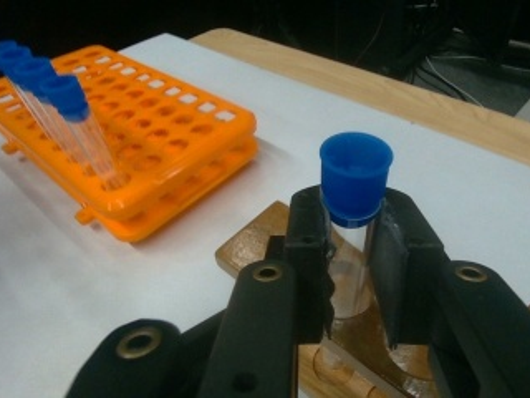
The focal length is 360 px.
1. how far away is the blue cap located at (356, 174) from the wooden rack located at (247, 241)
Best guess: 7.7 cm.
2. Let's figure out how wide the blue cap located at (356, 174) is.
1.4 cm
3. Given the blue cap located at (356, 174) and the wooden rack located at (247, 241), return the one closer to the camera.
The nearer one is the blue cap.
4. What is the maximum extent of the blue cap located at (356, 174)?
It's about 2.1 cm long.
